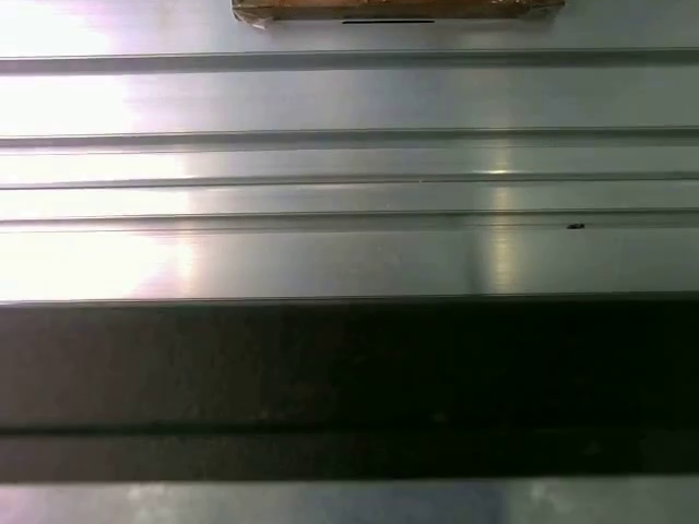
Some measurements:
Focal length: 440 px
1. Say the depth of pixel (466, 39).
212 millimeters
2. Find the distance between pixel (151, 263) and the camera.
211 millimeters
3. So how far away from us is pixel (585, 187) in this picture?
214 millimeters
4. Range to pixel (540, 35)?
212 millimeters
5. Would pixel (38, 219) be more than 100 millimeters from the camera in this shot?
Yes
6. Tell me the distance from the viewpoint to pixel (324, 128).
210 millimeters
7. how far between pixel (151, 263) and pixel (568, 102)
219 millimeters
